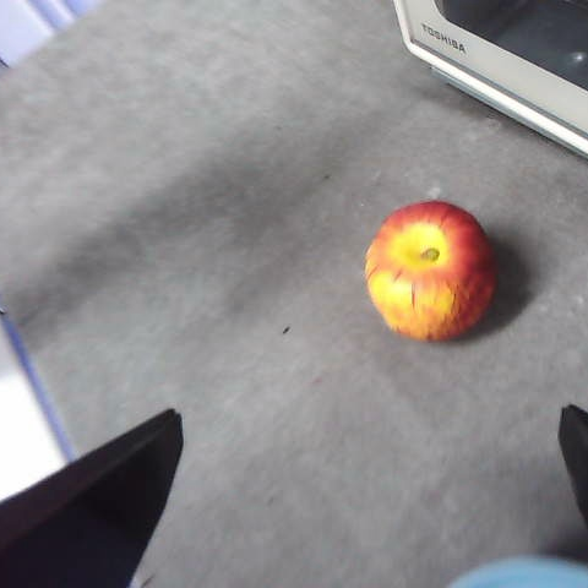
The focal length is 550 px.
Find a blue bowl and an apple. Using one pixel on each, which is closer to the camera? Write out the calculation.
Blue bowl: pixel (534, 569), depth ≈ 21.3 cm
Apple: pixel (430, 270), depth ≈ 28.0 cm
Compare the depths: 21.3 < 28.0
Closer: blue bowl
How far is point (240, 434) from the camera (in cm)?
33.2
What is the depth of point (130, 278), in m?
0.413
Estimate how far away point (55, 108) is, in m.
0.540
